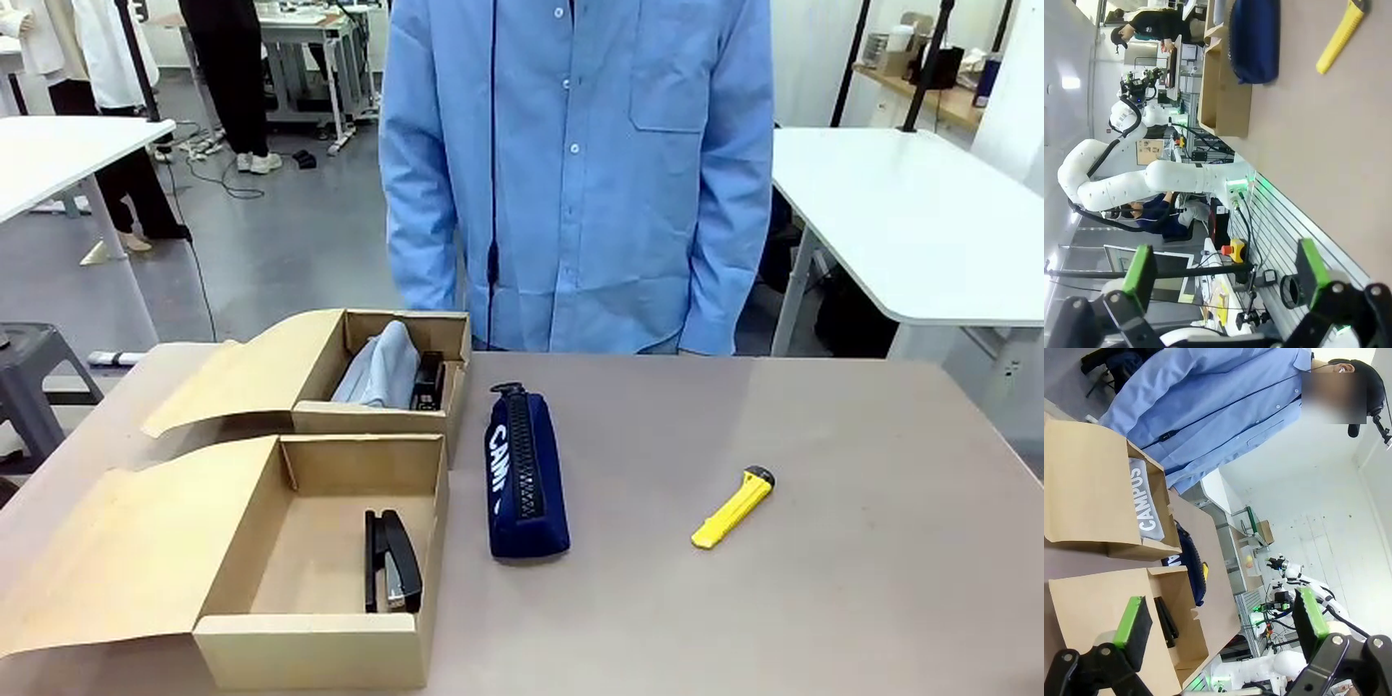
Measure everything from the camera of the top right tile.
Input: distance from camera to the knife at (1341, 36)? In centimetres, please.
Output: It's about 29.0 centimetres away.
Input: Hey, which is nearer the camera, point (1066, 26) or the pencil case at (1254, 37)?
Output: The pencil case at (1254, 37) is in front.
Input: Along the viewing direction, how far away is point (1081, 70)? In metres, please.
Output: Roughly 4.249 metres.
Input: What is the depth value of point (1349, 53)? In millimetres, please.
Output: I'd say 293 millimetres.
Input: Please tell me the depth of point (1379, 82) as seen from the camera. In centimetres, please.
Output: Somewhere near 25.1 centimetres.
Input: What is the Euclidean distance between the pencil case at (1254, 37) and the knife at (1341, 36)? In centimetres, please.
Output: It comes to 22.3 centimetres.
